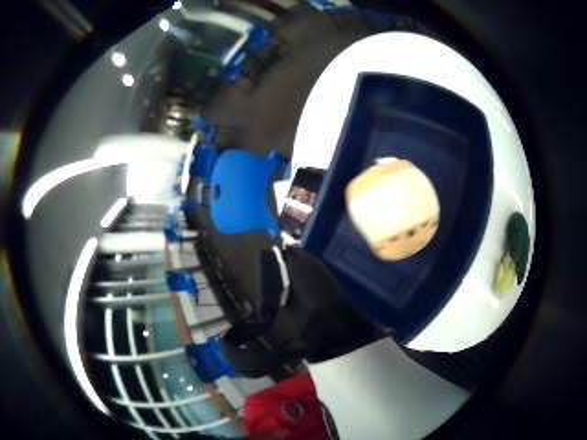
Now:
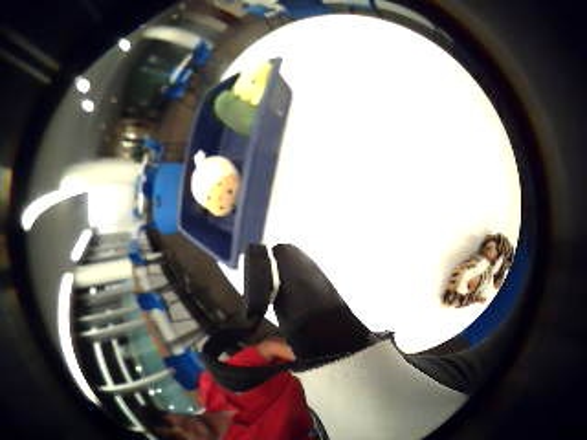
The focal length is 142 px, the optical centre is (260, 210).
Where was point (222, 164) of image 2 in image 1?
[412, 211]
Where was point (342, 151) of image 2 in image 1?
out of view
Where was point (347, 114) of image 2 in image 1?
out of view
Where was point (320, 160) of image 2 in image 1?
out of view
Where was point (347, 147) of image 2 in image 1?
out of view
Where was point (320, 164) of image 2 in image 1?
out of view
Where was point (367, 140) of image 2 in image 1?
out of view
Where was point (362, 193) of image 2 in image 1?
out of view
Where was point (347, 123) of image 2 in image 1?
out of view
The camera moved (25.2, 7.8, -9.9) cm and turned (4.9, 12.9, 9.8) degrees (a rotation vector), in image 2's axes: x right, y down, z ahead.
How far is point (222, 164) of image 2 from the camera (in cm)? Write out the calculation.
Match in image 1: (412, 211)
Lens distortion: too large to triangulate
Depth: about 27.8 cm
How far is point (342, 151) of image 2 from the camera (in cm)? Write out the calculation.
Match in image 1: out of view, so can't triangulate
Depth: about 21.1 cm
